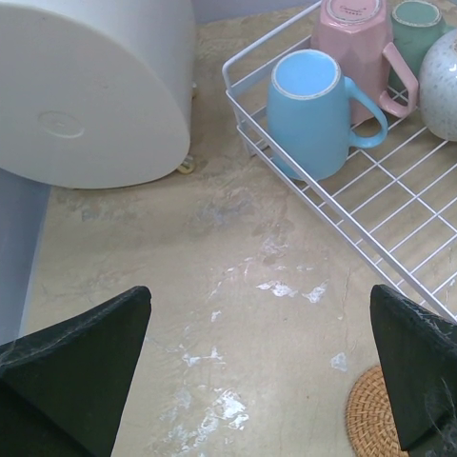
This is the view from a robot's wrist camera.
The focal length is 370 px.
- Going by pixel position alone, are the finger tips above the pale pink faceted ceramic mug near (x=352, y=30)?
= no
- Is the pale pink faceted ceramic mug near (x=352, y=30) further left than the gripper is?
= no
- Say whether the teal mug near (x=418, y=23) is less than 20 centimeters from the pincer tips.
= no
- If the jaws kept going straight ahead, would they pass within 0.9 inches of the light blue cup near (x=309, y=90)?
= no
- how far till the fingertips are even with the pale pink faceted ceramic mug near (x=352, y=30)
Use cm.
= 25.8
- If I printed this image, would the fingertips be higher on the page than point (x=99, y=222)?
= no
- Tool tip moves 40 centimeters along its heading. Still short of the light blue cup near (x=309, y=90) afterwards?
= no
